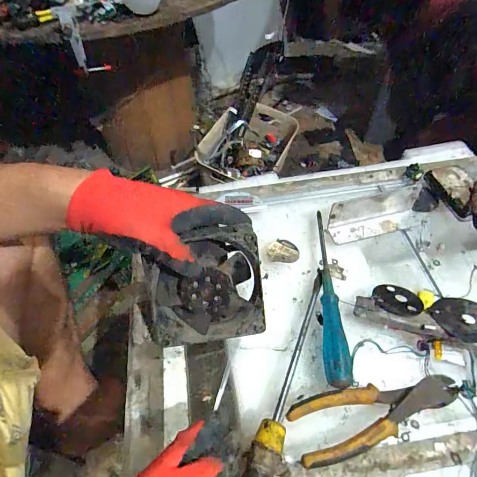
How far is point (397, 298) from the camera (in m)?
0.41
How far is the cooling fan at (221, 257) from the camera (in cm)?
37.3
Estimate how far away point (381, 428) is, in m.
0.33
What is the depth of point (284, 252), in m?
0.47
